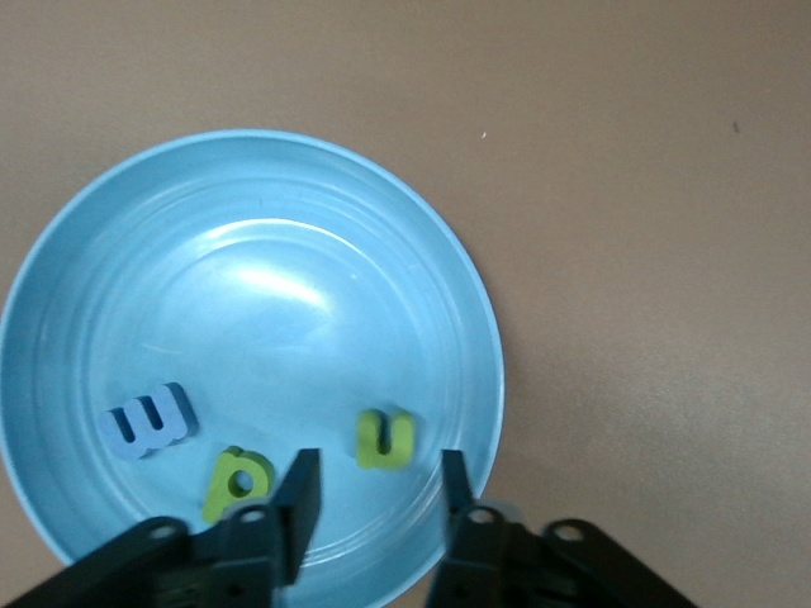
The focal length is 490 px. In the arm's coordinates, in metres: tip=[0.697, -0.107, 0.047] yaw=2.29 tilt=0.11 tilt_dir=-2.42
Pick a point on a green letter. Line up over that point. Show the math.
Green letter: pixel (385, 457)
Spot straight below the gripper: (384, 464)
Gap right in the picture ≈ 0.001 m
Gap up in the picture ≈ 0.002 m
Picture right, in the arm's axes = (cos(yaw), sin(yaw)) = (cos(2.29), sin(2.29)) = (-0.659, 0.752)
Picture up, in the arm's axes = (-sin(yaw), cos(yaw)) = (-0.752, -0.659)
Move = gap right × picture right + gap up × picture up = 0.001 × (-0.659, 0.752) + 0.002 × (-0.752, -0.659) = (-0.002, -0.001) m
Target = tip + move = (0.697, -0.107) + (-0.002, -0.001) = (0.695, -0.108) m
Length of the move = √((-0.002)² + (-0.001)²) = 0.002 m
Lined up to begin with (within 0.02 m)? 0.002 < 0.02, so yes
